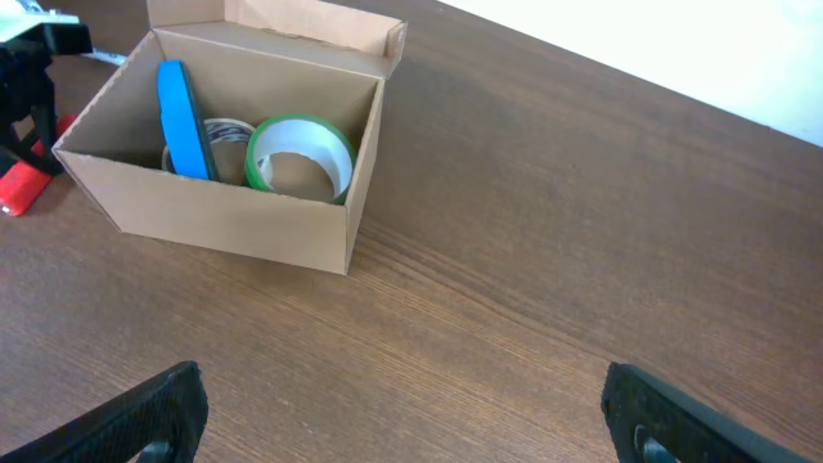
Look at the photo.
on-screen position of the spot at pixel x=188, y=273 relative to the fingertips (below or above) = above
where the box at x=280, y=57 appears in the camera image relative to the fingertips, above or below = above
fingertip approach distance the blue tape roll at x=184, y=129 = 24.2 cm
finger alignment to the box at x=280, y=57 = left 10.5 cm, up 5.9 cm
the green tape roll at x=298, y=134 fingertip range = 30.5 cm
